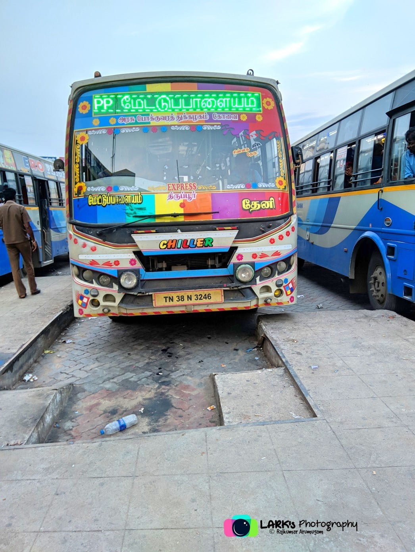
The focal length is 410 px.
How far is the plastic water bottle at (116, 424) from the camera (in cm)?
369.3
